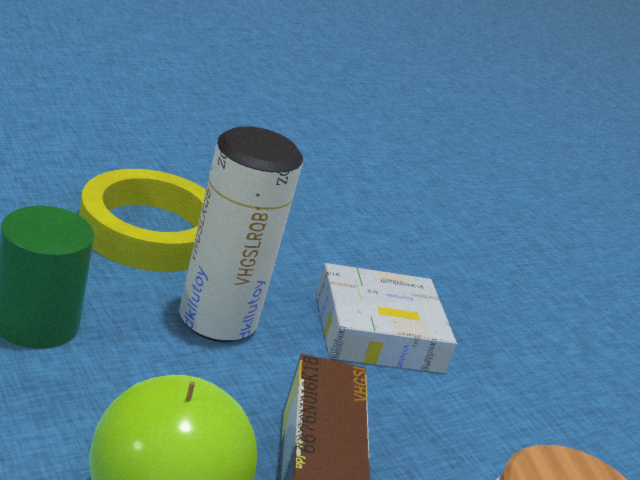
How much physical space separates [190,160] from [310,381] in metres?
0.341

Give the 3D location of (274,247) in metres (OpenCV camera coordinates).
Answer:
(-0.028, 0.005, 0.589)

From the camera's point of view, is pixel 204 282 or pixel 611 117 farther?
pixel 611 117

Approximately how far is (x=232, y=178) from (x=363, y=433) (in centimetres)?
16.5

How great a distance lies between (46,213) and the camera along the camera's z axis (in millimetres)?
565

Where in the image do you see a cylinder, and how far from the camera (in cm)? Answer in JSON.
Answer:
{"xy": [43, 275], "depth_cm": 53.8}

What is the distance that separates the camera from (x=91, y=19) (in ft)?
3.450

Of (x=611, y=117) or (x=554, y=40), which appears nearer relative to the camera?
(x=611, y=117)

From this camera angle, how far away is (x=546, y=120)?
115.5 cm

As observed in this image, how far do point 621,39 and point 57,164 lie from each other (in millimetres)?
1153

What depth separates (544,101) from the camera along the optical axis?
121.6 cm

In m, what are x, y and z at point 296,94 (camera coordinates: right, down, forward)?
(-0.025, -0.156, 1.018)

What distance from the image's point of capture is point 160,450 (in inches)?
16.87

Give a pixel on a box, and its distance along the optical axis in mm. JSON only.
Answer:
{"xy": [384, 319], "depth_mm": 638}

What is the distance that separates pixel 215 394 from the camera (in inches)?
18.09

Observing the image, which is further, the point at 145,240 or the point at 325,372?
the point at 145,240

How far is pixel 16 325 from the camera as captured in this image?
21.86 inches

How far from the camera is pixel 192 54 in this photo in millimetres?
1040

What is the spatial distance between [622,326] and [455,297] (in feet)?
0.474
